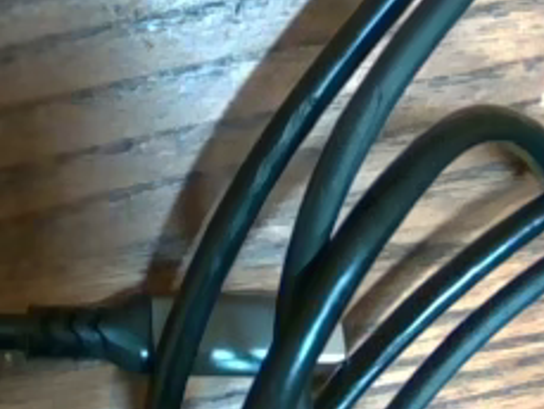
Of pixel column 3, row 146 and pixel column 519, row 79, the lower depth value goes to pixel column 3, row 146.
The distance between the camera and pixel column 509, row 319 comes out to 4.5 inches.
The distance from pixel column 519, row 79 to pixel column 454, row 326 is 1.5 inches.
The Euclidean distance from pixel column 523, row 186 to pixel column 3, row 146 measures 2.9 inches.
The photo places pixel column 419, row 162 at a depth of 4.1 inches.
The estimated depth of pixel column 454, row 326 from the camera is 4.7 inches.
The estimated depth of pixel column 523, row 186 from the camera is 4.7 inches.
